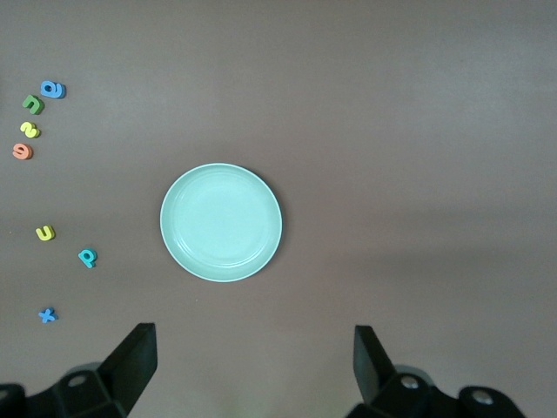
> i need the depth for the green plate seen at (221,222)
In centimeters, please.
The green plate seen at (221,222) sits about 56 centimeters away.
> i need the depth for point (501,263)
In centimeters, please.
Point (501,263) sits about 57 centimeters away.
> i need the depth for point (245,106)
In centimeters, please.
Point (245,106) sits about 53 centimeters away.
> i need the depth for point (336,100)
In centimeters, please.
Point (336,100) sits about 53 centimeters away.
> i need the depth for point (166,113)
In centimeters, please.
Point (166,113) sits about 54 centimeters away.
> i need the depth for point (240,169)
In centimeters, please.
Point (240,169) sits about 53 centimeters away.
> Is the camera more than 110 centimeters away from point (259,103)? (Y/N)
N
